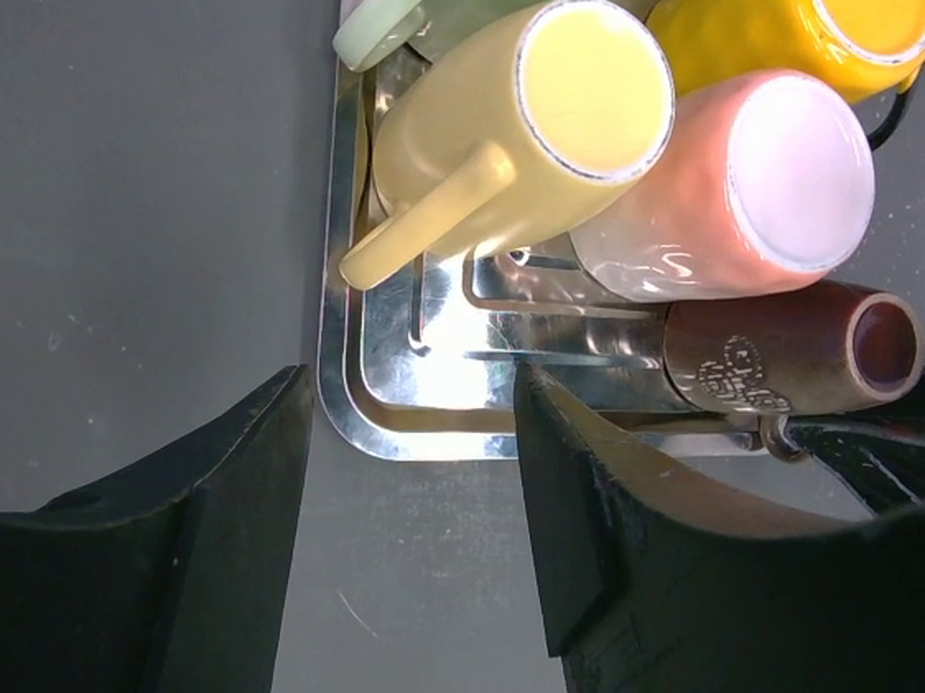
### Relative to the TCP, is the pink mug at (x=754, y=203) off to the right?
yes

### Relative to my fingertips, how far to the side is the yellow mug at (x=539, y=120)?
right 3.5 cm

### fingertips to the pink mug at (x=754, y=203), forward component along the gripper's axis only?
~8.7 cm

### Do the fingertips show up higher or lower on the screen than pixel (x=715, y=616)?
higher

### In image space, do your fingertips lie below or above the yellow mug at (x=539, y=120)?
below

